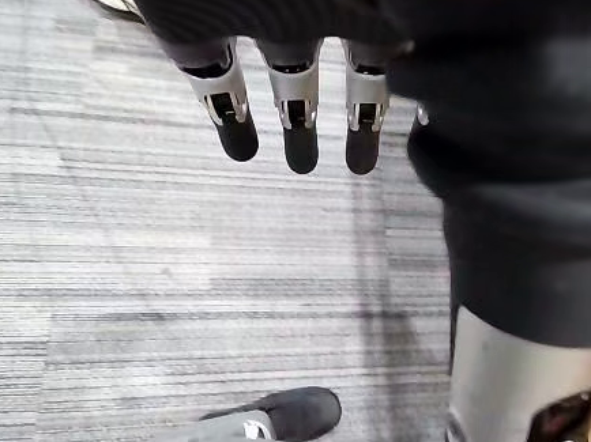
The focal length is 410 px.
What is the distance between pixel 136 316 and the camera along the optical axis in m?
0.593

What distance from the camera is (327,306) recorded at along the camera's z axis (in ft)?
1.989

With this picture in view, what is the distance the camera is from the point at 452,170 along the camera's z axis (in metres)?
0.060

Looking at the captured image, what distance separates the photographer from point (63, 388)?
0.554 m

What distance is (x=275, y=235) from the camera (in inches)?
25.45

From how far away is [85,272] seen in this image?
616mm

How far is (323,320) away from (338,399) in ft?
0.376

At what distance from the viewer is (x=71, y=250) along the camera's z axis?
0.628 m

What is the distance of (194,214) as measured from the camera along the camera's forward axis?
65.6 cm

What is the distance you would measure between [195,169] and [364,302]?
1.113 ft

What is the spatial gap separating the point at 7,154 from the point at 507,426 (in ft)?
2.568

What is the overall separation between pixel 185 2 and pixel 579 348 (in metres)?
0.092

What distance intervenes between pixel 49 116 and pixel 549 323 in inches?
31.37

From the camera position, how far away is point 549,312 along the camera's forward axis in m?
0.062

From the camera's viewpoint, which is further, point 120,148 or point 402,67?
point 120,148

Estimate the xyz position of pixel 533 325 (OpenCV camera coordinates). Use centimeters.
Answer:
(4.0, 1.8, 6.4)

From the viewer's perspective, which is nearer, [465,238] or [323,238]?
[465,238]

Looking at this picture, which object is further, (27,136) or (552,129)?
(27,136)

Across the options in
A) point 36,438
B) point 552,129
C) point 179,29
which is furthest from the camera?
point 36,438

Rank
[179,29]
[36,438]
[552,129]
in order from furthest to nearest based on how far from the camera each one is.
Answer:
[36,438]
[179,29]
[552,129]

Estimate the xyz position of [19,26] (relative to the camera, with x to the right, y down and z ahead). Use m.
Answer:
(-0.455, -0.320, 0.782)

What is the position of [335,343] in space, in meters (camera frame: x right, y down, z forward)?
(0.059, 0.180, 0.585)
